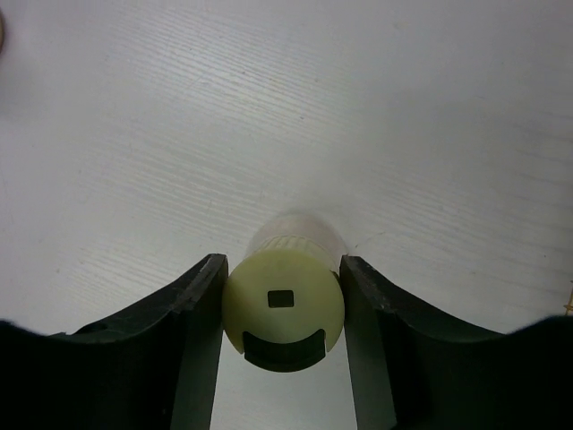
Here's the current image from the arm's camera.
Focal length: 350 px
<question>camera to the surface at (278, 404) distance pls
[centimetres] A rough figure will do.</question>
<answer>About 24 centimeters.</answer>
<question>Find the distance between the surface at (372, 28) and the camera. [centimetres] A rough figure will do.</question>
<answer>About 22 centimeters.</answer>
<question>Locate the pale yellow-green-lidded jar and estimate the distance from the camera (centimetres). It may not be in the frame, in which case answer "not visible".</question>
<answer>(283, 309), 13 centimeters</answer>
